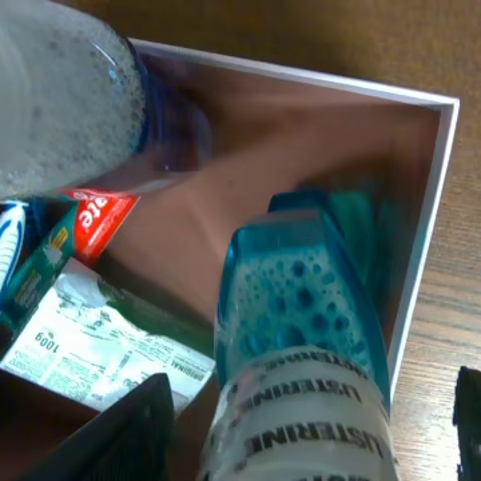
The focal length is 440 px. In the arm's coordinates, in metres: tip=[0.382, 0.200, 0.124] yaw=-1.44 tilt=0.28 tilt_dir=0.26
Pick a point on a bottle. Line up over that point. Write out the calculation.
Bottle: pixel (18, 94)
Spot straight below the gripper: (309, 268)
Offset right in the picture ≈ -0.056 m
Offset up in the picture ≈ 0.064 m
Picture right, in the arm's axes = (cos(yaw), sin(yaw)) = (cos(-1.44), sin(-1.44)) = (0.130, -0.991)
Picture up, in the arm's axes = (-sin(yaw), cos(yaw)) = (0.991, 0.130)
Move = offset right · picture right + offset up · picture up = -0.056 · (0.130, -0.991) + 0.064 · (0.991, 0.130) = (0.056, 0.064) m
Target = tip + move = (0.382, 0.200) + (0.056, 0.064) = (0.438, 0.264) m
Distance to move = √(0.056² + 0.064²) = 0.085 m
Lined up before moving (within 0.02 m)? 0.085 ≥ 0.02, so no
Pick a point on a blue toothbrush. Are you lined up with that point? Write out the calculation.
Blue toothbrush: pixel (10, 229)
Spot straight below the gripper: (309, 268)
Offset right in the picture ≈ -0.140 m
Offset up in the picture ≈ 0.021 m
Picture right, in the arm's axes = (cos(yaw), sin(yaw)) = (cos(-1.44), sin(-1.44)) = (0.130, -0.991)
Picture up, in the arm's axes = (-sin(yaw), cos(yaw)) = (0.991, 0.130)
Move = offset right · picture right + offset up · picture up = -0.140 · (0.130, -0.991) + 0.021 · (0.991, 0.130) = (0.003, 0.141) m
Target = tip + move = (0.382, 0.200) + (0.003, 0.141) = (0.385, 0.341) m
Distance to move = √(0.003² + 0.141²) = 0.141 m
Lined up (within 0.02 m)? 0.141 ≥ 0.02, so no
